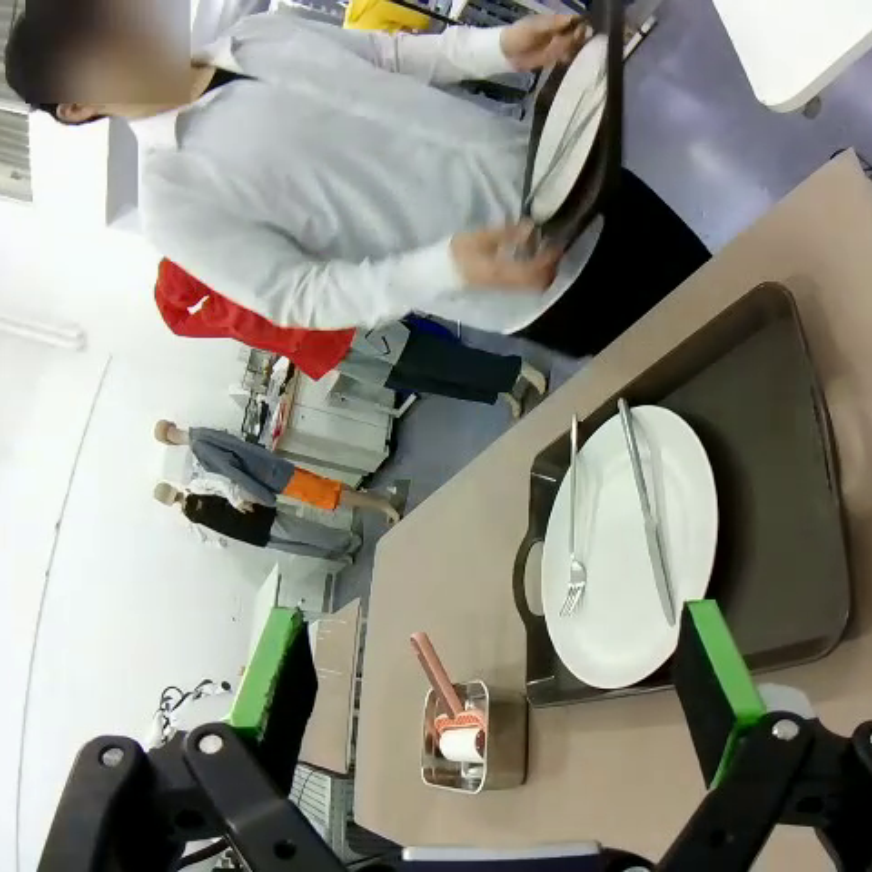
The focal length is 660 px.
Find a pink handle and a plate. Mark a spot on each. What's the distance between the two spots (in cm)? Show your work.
Pink handle: pixel (429, 667), depth ≈ 74.3 cm
Plate: pixel (616, 640), depth ≈ 56.2 cm
Difference across the image ≈ 20.8 cm
Depth difference = 74.3 - 56.2 = 18.1 cm
Total distance = √(difference across the image² + depth difference²) = √(20.8² + 18.1²) = 27.6 cm
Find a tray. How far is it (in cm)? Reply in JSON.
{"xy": [742, 382], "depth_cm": 52.1}
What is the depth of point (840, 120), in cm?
147.0
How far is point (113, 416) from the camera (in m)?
4.846
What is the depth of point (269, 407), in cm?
498.2
